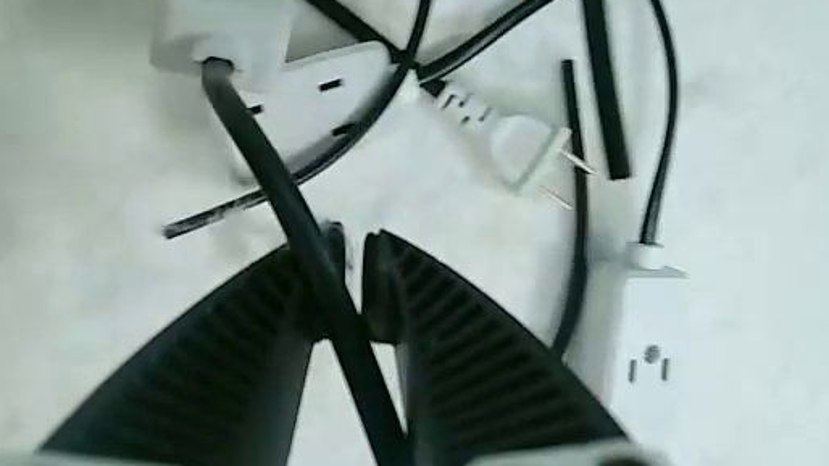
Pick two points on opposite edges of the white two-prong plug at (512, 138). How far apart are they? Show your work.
Actual span ≈ 1.9 cm
Edges: (498, 177), (522, 115)
Apparent span = √((522 - 498)² + (177 - 115)²) = 66 px
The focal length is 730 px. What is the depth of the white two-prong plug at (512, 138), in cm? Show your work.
Depth = focal length × actual span / apparent span = 730 × 1.9 / 66 = 21.0 cm
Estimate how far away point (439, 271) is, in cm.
12.2
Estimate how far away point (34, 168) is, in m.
0.184
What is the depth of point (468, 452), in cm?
8.4
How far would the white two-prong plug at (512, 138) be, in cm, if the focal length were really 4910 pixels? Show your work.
Depth = focal length × actual span / apparent span = 4910 × 1.9 / 66 = 141.3 cm
